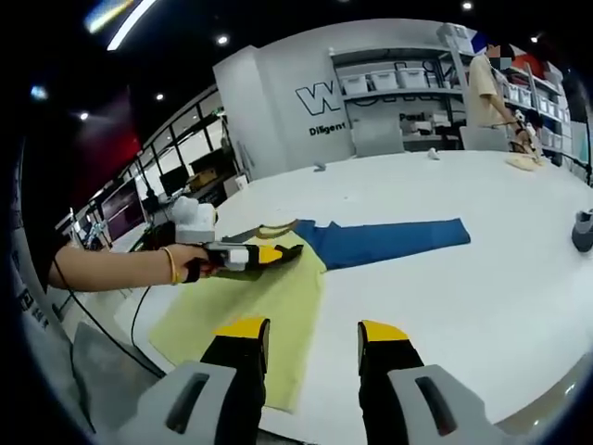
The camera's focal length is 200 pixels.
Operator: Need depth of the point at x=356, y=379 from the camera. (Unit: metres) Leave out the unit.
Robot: 0.181
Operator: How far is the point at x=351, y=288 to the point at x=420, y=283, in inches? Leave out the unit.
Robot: 4.9
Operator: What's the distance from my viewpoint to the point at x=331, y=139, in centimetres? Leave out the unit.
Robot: 255.5
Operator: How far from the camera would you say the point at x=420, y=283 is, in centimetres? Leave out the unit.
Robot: 29.5
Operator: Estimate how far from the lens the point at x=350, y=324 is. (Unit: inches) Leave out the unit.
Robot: 10.4
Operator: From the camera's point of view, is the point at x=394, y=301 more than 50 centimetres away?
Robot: No
